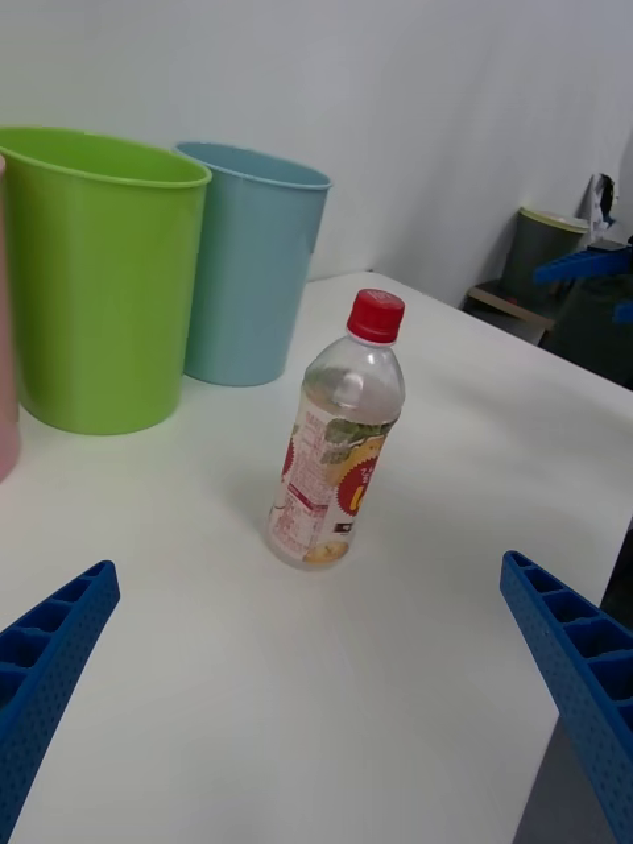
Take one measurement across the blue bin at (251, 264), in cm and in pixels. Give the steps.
Real span ≈ 26.3 cm
Opposite edges: (253, 152), (253, 385)
Span in the image = 385 - 152 = 233 px
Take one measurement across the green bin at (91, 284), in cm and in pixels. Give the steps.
Real span ≈ 26.5 cm
Opposite edges: (65, 430), (108, 136)
Span in the image = sqrt((108 - 65)^2 + (430 - 136)^2) = 297 px
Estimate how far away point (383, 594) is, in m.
0.389
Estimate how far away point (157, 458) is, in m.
0.458
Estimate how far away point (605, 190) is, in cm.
215.1
